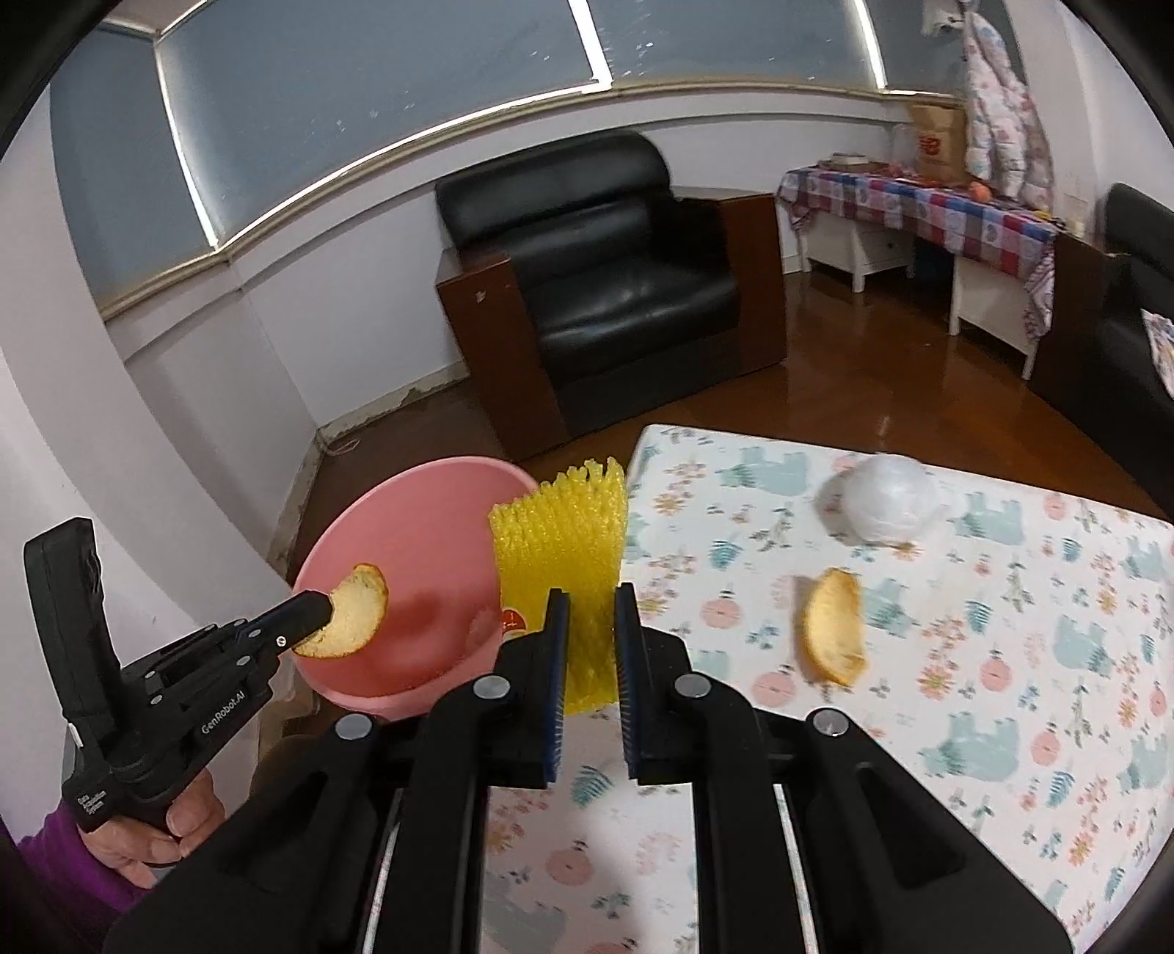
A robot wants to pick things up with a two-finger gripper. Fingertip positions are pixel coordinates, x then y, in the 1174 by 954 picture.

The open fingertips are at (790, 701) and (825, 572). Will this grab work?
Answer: No

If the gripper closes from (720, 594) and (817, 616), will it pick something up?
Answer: No

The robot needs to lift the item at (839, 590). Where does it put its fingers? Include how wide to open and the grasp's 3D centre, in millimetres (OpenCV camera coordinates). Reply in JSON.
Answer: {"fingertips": [[814, 575], [856, 707]], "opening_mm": 87, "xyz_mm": [135, 84, 211]}

